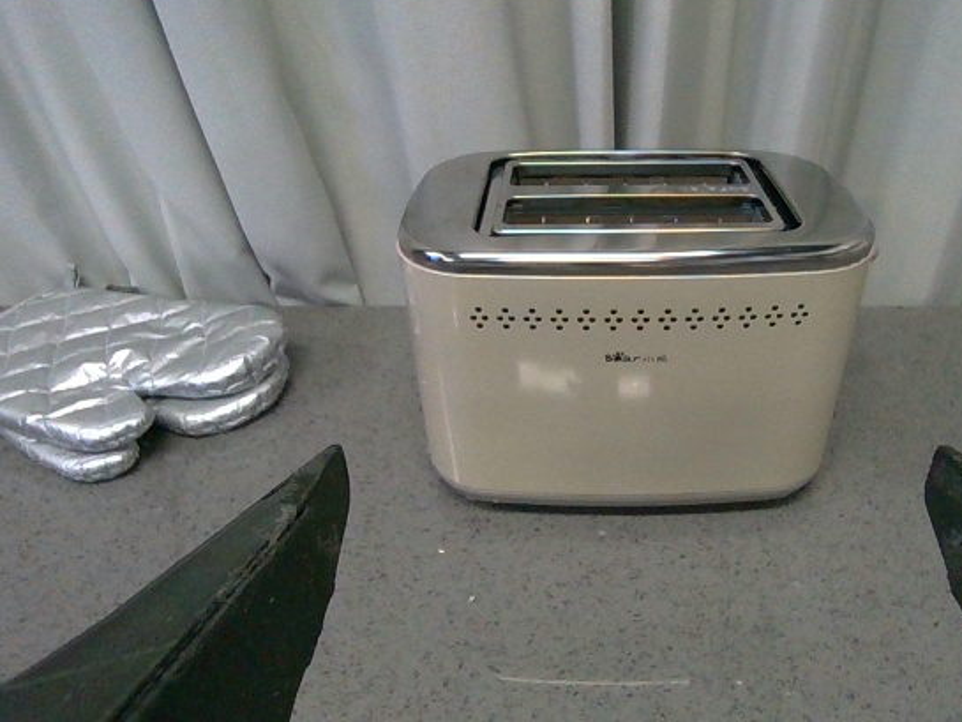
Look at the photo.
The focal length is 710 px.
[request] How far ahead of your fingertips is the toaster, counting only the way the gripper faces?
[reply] 22.3 centimeters
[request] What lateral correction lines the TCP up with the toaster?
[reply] 2.4 centimeters right
